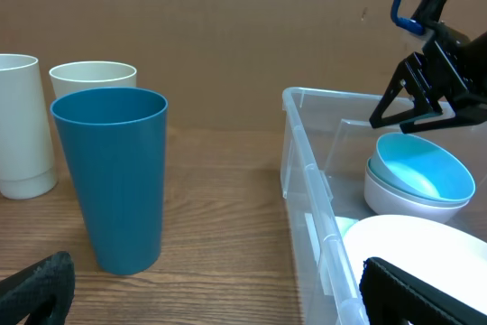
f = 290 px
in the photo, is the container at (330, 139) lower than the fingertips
No.
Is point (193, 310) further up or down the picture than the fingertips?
Point (193, 310) is further down in the picture.
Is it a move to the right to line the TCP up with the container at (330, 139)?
Yes
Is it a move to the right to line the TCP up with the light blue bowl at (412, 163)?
Yes
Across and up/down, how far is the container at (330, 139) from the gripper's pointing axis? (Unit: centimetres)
The alignment correction needed for the container at (330, 139) in the gripper's own frame is 16.6 centimetres to the right and 8.9 centimetres down.
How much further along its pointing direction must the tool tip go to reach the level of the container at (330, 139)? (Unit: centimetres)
The fingertips would draw level with the container at (330, 139) after a forward move of 34.0 centimetres.
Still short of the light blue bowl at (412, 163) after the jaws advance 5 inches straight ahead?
Yes
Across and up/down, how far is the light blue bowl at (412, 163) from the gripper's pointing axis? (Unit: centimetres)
The sideways and vertical offset from the gripper's axis to the light blue bowl at (412, 163) is 27.6 centimetres to the right and 11.2 centimetres down.
